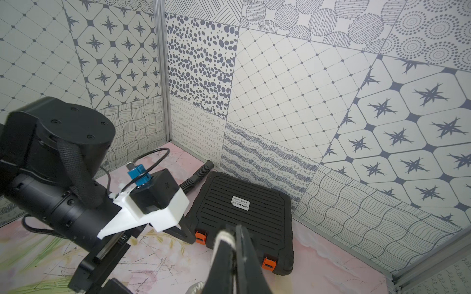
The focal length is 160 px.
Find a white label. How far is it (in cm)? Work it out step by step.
Pixel: (238, 201)
Edges: (231, 200), (249, 206)
Size in pixels = sqrt((249 - 231)**2 + (206 - 200)**2) = 19 px
True size ~ 7.1 cm
Depth = focal length * true size / size in pixels = 160 * 7.1 / 19 = 59.8 cm
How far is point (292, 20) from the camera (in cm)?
48.4
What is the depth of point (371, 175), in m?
0.52
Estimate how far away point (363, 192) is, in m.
0.55
